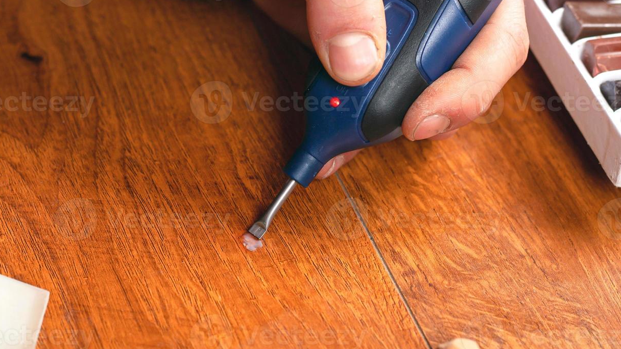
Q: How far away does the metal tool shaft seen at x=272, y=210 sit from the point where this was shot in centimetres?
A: 28.2 cm from the camera.
